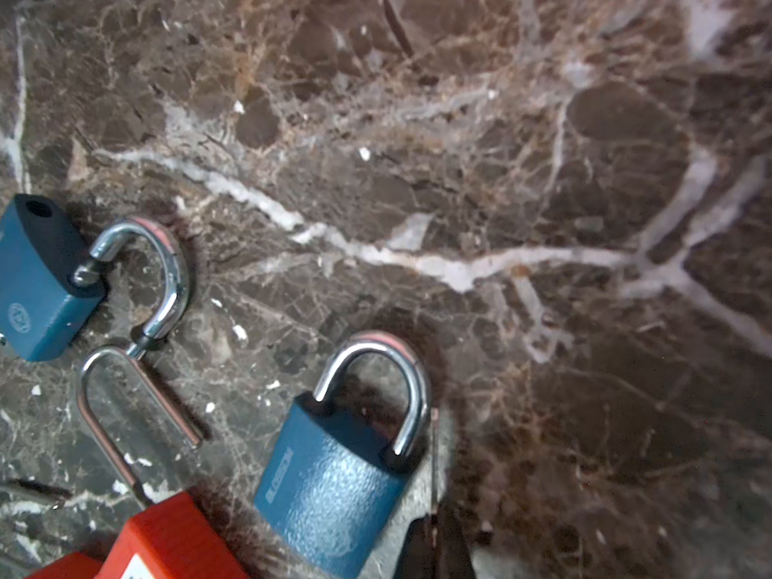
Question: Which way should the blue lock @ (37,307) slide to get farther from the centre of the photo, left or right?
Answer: left

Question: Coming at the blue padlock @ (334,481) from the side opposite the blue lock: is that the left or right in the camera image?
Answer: right

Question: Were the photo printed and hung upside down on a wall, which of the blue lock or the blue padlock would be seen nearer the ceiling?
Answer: the blue padlock

